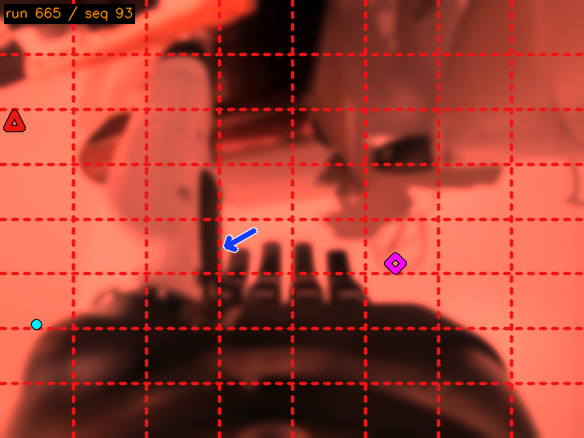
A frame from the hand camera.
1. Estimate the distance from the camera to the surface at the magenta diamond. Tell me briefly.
Around 0.56 m.
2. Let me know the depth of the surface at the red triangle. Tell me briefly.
Roughly 0.83 m.
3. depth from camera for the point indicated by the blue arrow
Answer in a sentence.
That's 0.67 m.
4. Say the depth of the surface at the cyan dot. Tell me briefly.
Approximately 0.91 m.
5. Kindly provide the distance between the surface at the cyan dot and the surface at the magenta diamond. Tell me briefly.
Roughly 1.07 m.
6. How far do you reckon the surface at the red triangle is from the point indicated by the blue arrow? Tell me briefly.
Estimated: 0.74 m.
